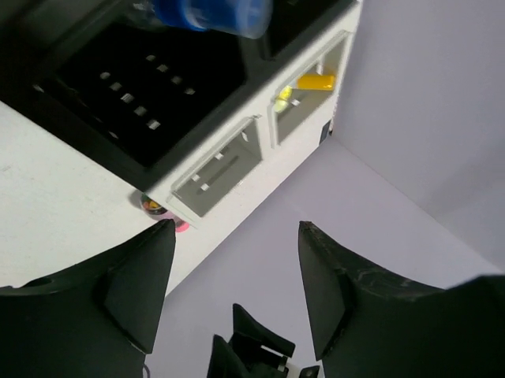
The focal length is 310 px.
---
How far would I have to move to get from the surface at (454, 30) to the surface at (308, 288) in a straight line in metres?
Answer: About 0.508 meters.
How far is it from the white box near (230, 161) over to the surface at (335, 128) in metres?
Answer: roughly 0.713 meters
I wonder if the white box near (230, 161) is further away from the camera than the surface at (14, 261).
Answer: no
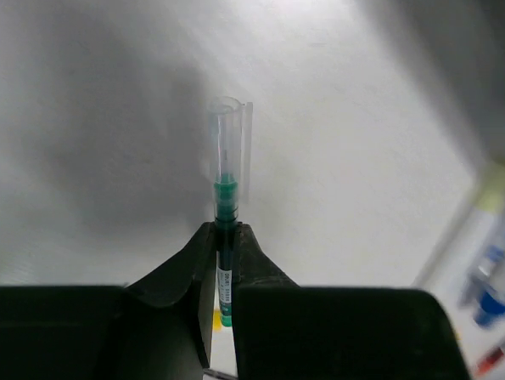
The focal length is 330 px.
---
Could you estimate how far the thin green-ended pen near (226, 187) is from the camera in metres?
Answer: The camera is 0.139 meters from the thin green-ended pen near (226, 187).
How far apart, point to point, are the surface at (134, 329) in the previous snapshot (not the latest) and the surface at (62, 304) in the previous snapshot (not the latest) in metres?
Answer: About 0.043 meters.
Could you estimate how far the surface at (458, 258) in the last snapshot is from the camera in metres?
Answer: I'd say 0.250 meters.
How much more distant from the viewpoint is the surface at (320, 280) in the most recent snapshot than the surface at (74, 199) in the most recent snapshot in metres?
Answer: 0.075 meters.
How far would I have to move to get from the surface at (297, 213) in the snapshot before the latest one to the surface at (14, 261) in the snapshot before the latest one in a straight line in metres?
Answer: Looks like 0.706 meters.
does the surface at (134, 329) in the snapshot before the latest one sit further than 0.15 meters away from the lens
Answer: no
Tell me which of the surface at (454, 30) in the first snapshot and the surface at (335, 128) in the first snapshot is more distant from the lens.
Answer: Looks like the surface at (335, 128) in the first snapshot.
